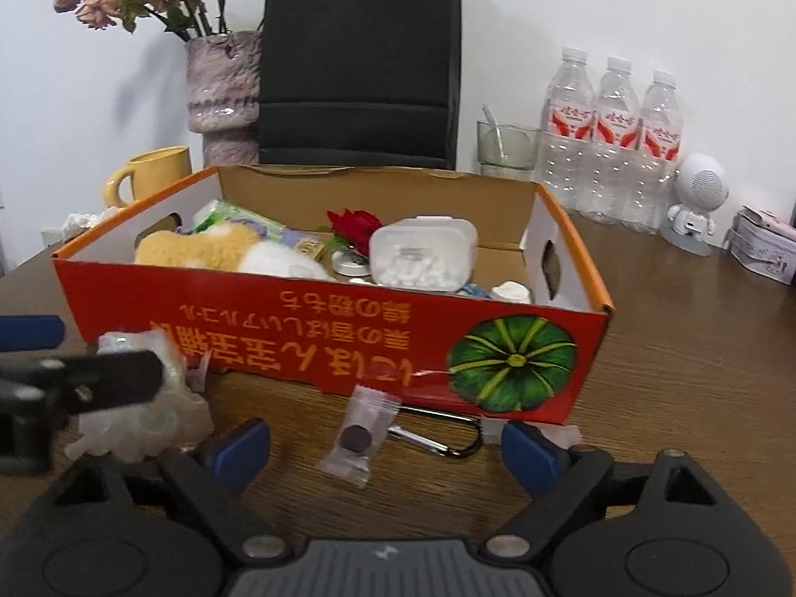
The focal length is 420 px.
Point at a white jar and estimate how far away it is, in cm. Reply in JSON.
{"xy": [425, 252], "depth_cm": 26.1}
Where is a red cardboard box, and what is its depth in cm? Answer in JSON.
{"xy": [435, 350], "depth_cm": 18.7}
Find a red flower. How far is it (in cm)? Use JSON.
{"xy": [354, 227], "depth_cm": 30.5}
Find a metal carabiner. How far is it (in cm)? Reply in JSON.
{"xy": [397, 431], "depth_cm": 19.4}
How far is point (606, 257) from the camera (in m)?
0.399
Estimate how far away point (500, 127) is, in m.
0.468
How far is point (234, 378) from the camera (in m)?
0.227
